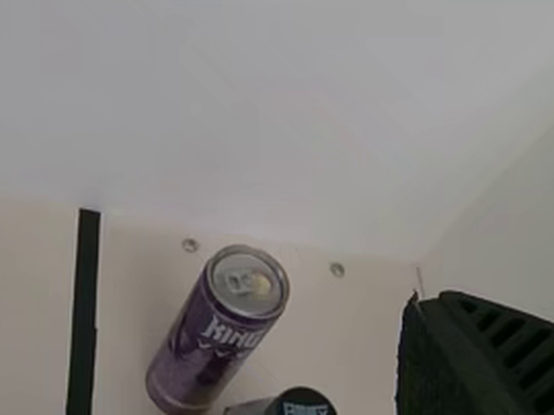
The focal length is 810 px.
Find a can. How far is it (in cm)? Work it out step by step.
Pixel: (236, 298)
Edges: (181, 312), (250, 352)
Size in pixels = sqrt((250 - 181)**2 + (352 - 312)**2) = 80 px
Actual size ~ 5.2 cm
Depth = focal length * actual size / size in pixels = 810 * 5.2 / 80 = 52.6 cm
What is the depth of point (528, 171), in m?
0.63
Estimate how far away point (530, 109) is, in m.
0.60
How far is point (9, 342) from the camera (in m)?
0.60
